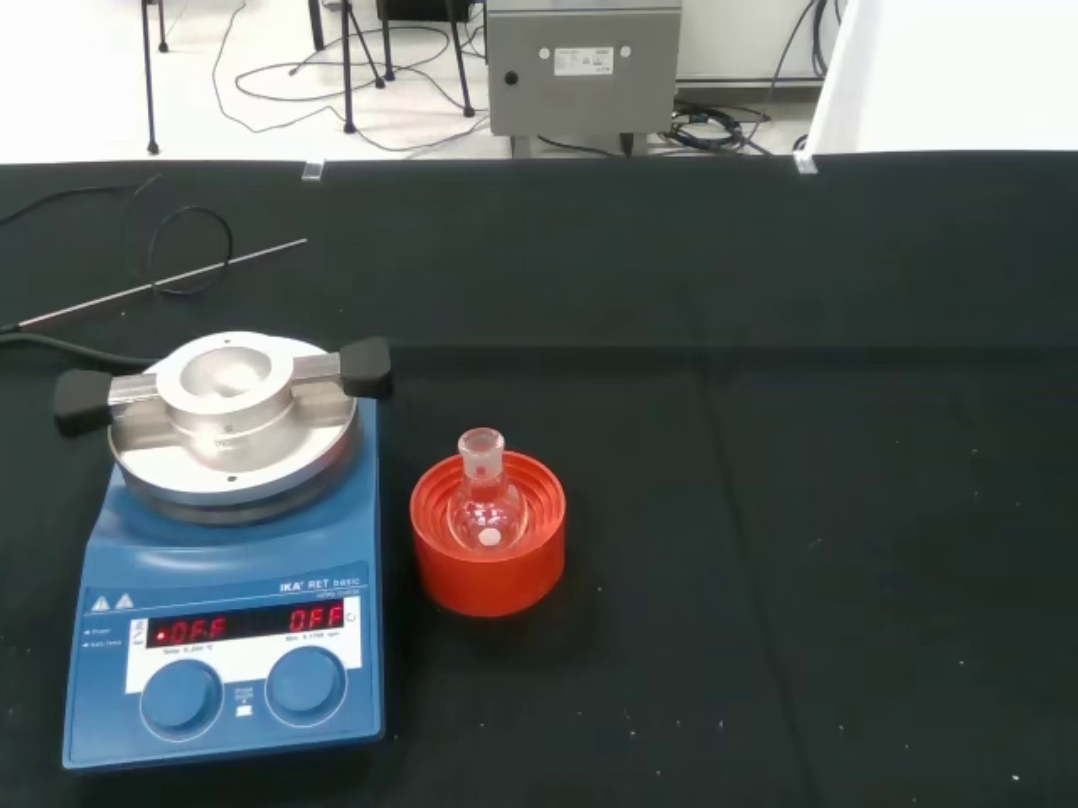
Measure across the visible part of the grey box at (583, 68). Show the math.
Real span ≈ 42.0 cm
Opposite edges: (489, 68), (676, 68)
Span in the image = 676 - 489 = 187 px
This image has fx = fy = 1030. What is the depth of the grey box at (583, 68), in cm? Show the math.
Distance = focal length × real span / span in the image = 1030 × 42.0 / 187 = 231.3 cm
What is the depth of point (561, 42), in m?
2.282
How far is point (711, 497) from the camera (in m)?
0.693
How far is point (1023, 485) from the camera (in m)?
0.707
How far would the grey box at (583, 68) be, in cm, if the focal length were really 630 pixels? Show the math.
Distance = focal length × real span / span in the image = 630 × 42.0 / 187 = 141.5 cm
